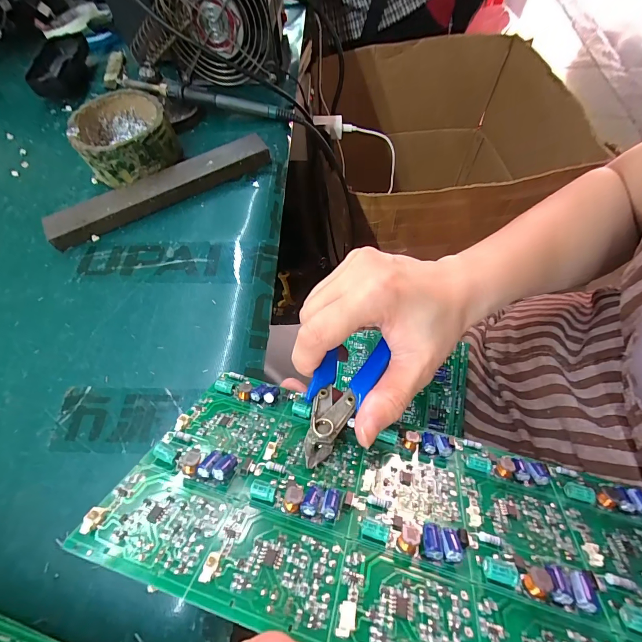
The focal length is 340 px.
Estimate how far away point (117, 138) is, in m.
0.31
